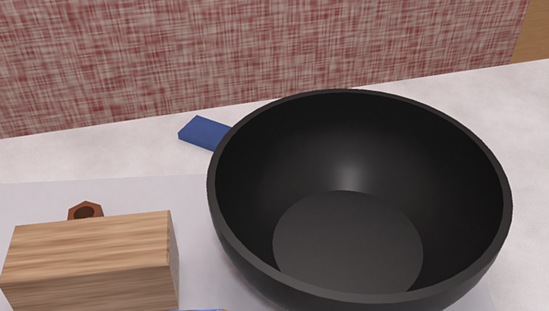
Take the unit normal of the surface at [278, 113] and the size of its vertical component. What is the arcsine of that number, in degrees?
roughly 3 deg

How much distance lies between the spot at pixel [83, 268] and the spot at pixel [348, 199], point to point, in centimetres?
roughly 16.3cm

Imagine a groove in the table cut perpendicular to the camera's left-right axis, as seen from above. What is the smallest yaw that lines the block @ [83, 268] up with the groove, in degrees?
roughly 83 deg

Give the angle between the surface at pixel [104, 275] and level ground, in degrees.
roughly 89 deg

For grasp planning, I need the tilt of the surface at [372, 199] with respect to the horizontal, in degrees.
roughly 0 deg

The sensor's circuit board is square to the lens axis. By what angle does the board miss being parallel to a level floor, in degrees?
roughly 48 deg

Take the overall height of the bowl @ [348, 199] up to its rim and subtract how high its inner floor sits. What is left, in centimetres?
roughly 5.6cm

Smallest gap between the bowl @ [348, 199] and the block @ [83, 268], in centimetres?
roughly 2.3cm

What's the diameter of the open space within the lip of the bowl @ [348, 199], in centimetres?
roughly 14.5cm

